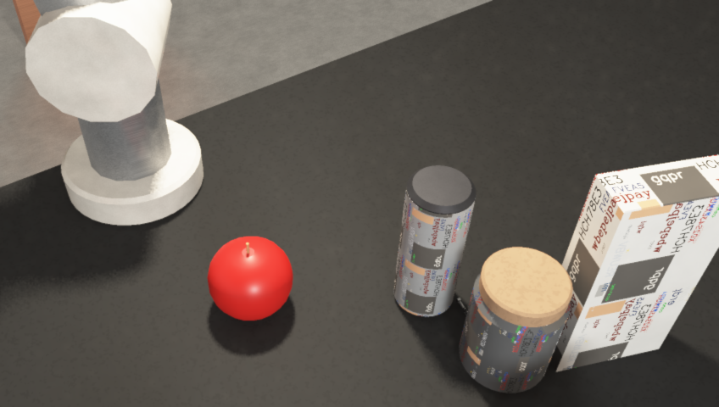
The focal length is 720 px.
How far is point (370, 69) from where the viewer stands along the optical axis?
890 mm

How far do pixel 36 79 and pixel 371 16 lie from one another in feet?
5.546

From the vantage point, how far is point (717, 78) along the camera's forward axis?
911 millimetres

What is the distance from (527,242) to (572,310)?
0.153 metres

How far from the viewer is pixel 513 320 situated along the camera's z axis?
0.510 meters

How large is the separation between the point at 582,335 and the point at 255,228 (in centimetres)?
31.2

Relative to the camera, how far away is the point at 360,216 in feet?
2.318

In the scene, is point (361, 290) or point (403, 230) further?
point (361, 290)

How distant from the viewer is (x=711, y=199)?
0.476 metres

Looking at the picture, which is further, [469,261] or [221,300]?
[469,261]

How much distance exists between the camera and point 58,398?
55.2cm

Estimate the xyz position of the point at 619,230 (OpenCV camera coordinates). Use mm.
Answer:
(170, 17, 472)

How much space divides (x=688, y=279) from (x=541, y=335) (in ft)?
0.414

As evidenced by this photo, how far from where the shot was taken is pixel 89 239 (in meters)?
0.669

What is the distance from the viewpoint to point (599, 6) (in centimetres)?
103.0

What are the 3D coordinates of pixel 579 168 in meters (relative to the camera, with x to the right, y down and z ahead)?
(0.236, -0.038, 0.774)

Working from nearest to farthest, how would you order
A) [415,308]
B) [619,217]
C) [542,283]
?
1. [619,217]
2. [542,283]
3. [415,308]
